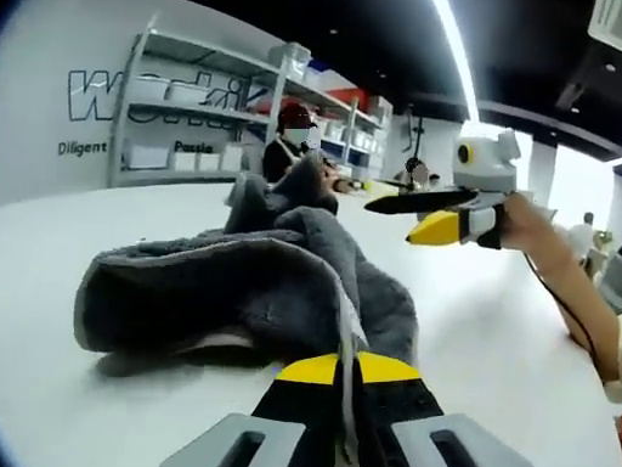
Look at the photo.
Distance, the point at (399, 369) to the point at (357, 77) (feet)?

I'd say 16.2 feet.

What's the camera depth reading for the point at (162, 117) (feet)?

The point at (162, 117) sits about 6.6 feet away.

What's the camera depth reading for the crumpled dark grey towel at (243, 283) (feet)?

Roughly 0.6 feet.

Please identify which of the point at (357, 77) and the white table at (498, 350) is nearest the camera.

The nearer one is the white table at (498, 350).

